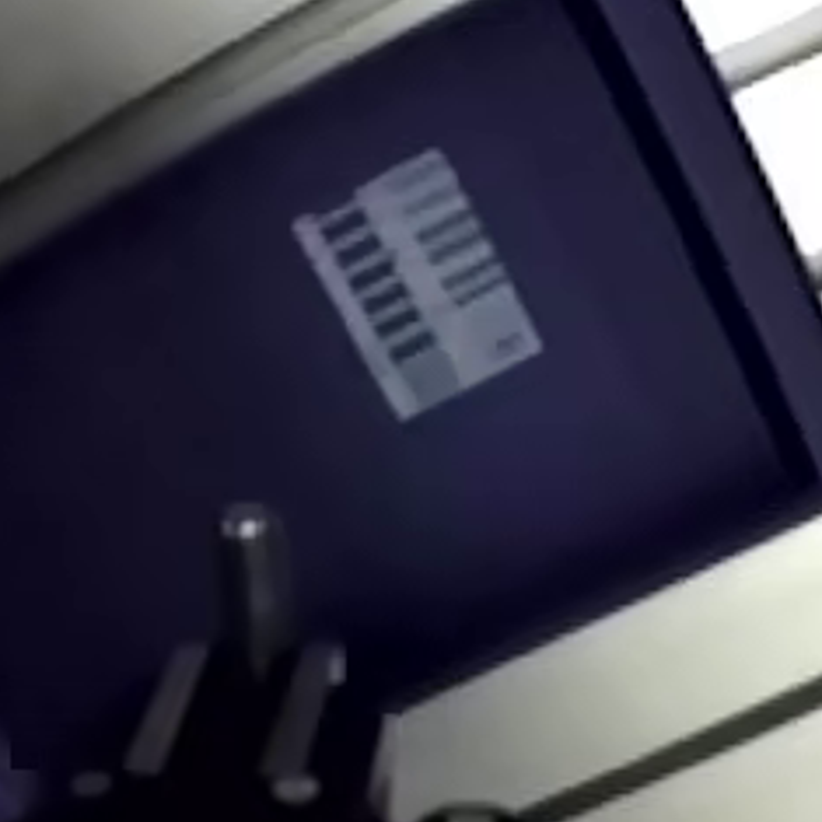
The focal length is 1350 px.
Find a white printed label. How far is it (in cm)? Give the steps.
Position in the image: (404, 260)
Endpoints: (364, 183), (473, 386)
Size in pixels = sqrt((473 - 364)^2 + (386 - 183)^2) = 230 px
True size: about 5.1 cm
Depth = focal length * true size / size in pixels = 1350 * 5.1 / 230 = 29.9 cm
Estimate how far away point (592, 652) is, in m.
0.329
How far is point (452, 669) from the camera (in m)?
0.319
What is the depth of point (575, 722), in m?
0.337
